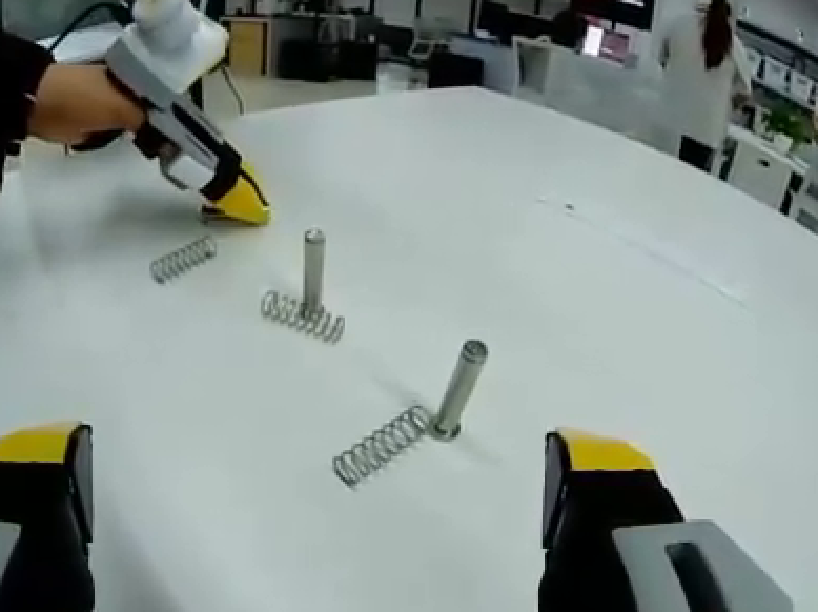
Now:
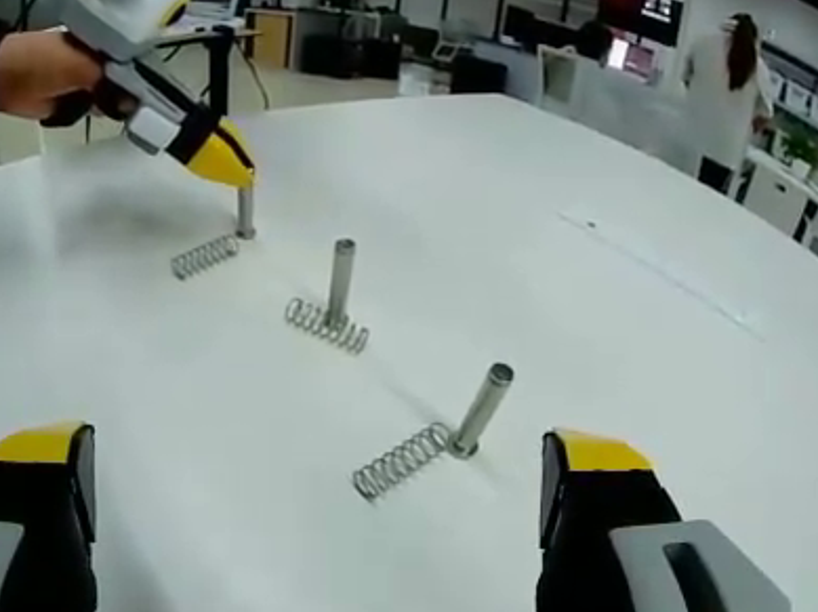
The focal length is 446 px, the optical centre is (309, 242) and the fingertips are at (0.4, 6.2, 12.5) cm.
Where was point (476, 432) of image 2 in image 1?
[456, 413]
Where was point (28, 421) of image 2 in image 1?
[25, 421]
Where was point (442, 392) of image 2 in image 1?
[420, 375]
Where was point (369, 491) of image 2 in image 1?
[350, 477]
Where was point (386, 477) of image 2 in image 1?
[367, 463]
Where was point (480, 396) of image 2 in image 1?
[456, 375]
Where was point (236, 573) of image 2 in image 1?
[231, 568]
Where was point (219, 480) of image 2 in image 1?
[203, 473]
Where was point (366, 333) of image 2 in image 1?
[343, 322]
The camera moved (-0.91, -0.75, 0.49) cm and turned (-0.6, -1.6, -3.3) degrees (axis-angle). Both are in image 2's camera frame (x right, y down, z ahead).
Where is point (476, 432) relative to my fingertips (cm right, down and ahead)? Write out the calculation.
Match in image 1: (456, 413)
Lens distortion: too large to triangulate
Depth ≈ 18.8 cm
Right of the camera ≈ 7.9 cm
Down from the camera ≈ 9.0 cm
From the fingertips = (right, down, depth) - fingertips = (7.9, 9.0, 18.8) - (0.4, 6.2, 12.5) = (7.5, 2.8, 6.3) cm
Is that point where the fingertips would close? no
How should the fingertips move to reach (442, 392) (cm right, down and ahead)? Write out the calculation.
Match in image 1: (420, 375)
Lens distortion: too large to triangulate
Depth ≈ 23.4 cm
Right of the camera ≈ 7.5 cm
Down from the camera ≈ 8.4 cm
From the fingertips = (right, down, depth) - fingertips = (7.5, 8.4, 23.4) - (0.4, 6.2, 12.5) = (7.1, 2.2, 10.9) cm
Is that point where the fingertips would close? no
